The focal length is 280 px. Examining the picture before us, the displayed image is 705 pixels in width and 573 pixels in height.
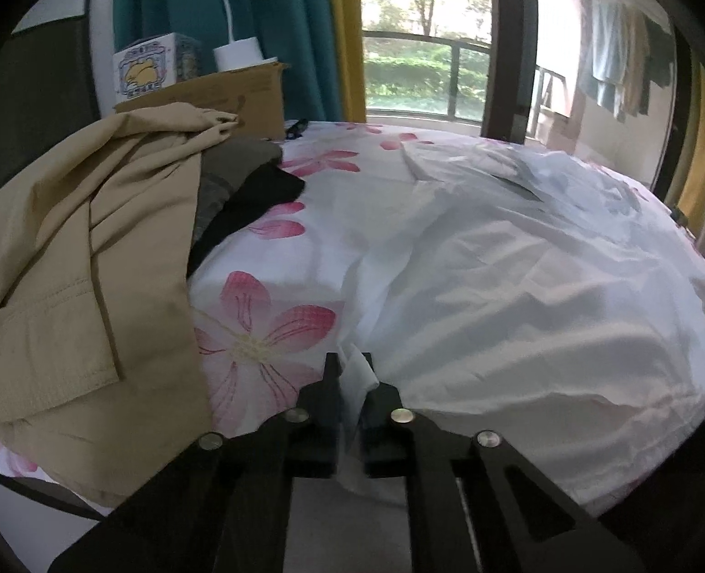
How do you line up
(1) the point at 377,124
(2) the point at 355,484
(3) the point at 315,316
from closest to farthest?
1. (2) the point at 355,484
2. (3) the point at 315,316
3. (1) the point at 377,124

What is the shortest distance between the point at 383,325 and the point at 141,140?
0.665ft

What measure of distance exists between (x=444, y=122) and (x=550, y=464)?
1988mm

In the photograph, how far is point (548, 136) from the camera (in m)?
1.494

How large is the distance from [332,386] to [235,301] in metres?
0.092

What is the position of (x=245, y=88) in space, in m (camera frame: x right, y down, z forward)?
(-0.149, -0.281, 0.304)

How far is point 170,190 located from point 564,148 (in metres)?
2.455

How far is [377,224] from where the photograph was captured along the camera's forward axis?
0.717 feet

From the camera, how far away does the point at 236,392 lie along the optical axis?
11.9 centimetres

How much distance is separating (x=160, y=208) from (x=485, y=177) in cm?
32.1

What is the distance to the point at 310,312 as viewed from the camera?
154 mm

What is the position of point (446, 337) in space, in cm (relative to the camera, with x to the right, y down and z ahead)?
(5.0, 2.7, 14.3)

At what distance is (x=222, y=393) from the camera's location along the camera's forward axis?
0.118 meters

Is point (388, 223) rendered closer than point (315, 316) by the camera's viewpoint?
No

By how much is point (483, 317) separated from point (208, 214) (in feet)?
0.636

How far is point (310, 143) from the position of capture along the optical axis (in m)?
0.376

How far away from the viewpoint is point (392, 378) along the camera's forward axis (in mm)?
127

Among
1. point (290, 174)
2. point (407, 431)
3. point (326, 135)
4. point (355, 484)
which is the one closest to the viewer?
point (407, 431)

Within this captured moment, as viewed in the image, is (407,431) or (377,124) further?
(377,124)

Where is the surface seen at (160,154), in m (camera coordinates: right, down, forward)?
(-0.133, -0.093, 0.146)

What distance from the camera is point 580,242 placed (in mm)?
214

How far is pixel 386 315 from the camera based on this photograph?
15.2cm

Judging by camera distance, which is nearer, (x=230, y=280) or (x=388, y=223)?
(x=230, y=280)
